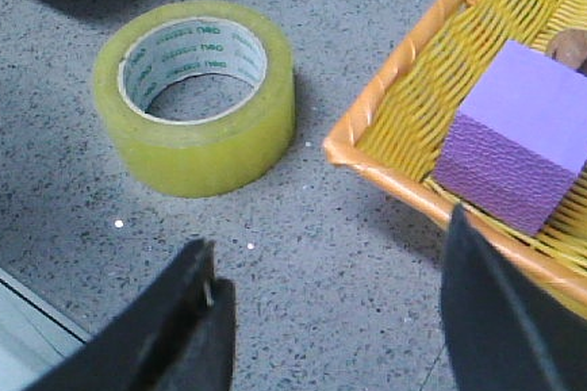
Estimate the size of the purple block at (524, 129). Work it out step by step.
Real span ≈ 8.0 cm
Edge pixels: (484, 208), (559, 64)
Span in pixels = √((559 - 484)² + (208 - 64)²) = 162 px
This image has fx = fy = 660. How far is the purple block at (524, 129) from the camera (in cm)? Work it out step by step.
Depth = focal length · real span / span in pixels = 660 · 8.0 / 162 = 32.6 cm
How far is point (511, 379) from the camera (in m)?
0.078
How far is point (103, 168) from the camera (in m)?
0.386
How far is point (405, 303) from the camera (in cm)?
33.1
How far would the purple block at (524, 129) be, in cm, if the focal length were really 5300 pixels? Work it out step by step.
Depth = focal length · real span / span in pixels = 5300 · 8.0 / 162 = 261.7 cm
